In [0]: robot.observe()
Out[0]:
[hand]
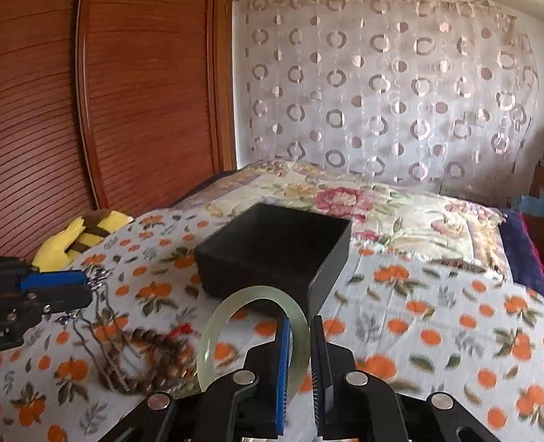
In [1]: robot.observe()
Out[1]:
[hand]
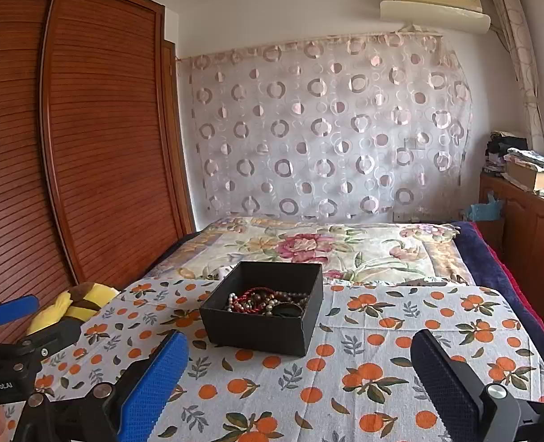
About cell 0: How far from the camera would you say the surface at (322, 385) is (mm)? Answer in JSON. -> {"result_mm": 71}
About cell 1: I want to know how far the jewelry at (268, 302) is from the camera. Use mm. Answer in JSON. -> {"result_mm": 347}
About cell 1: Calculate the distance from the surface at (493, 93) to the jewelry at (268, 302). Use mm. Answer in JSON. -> {"result_mm": 2384}
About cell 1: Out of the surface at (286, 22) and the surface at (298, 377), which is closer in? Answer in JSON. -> {"result": "surface at (298, 377)"}
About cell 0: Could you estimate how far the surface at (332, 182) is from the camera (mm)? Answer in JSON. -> {"result_mm": 1343}
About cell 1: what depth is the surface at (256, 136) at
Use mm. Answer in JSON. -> {"result_mm": 2179}
